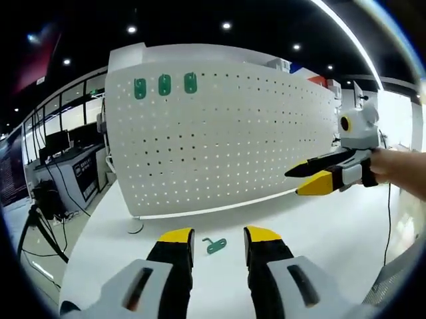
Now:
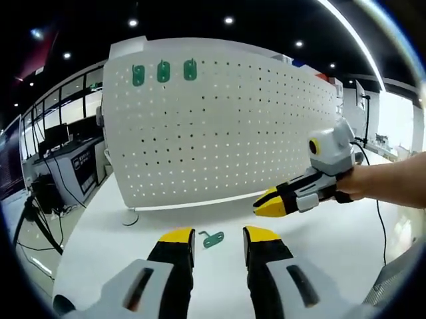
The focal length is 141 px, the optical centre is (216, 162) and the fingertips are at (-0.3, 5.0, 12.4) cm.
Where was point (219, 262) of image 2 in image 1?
[221, 267]
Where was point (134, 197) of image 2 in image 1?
[138, 206]
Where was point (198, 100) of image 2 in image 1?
[199, 112]
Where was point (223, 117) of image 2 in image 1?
[223, 128]
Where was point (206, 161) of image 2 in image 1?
[207, 171]
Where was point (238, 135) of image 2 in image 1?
[238, 145]
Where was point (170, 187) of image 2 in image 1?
[173, 197]
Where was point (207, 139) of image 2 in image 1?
[208, 150]
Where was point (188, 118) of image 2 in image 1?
[190, 130]
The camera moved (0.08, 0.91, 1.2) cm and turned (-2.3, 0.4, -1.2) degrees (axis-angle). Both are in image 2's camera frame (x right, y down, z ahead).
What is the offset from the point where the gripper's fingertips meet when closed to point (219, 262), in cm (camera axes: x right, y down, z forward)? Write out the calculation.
In image 1: (221, 267)
Lens distortion: too large to triangulate
Estimated depth ≈ 19.7 cm
Right of the camera ≈ 0.4 cm
Down from the camera ≈ 17.2 cm
From the fingertips = (right, down, depth) − fingertips = (0.4, 17.2, 19.7) − (-0.3, 5.0, 12.4) = (0.7, 12.2, 7.3) cm
Between the fingers? no
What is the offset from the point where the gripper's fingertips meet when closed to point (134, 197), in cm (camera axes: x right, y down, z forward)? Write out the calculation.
In image 1: (138, 206)
Lens distortion: too large to triangulate
Estimated depth ≈ 29.6 cm
Right of the camera ≈ -20.3 cm
Down from the camera ≈ 8.5 cm
From the fingertips = (right, down, depth) − fingertips = (-20.3, 8.5, 29.6) − (-0.3, 5.0, 12.4) = (-20.0, 3.5, 17.2) cm
Between the fingers? no
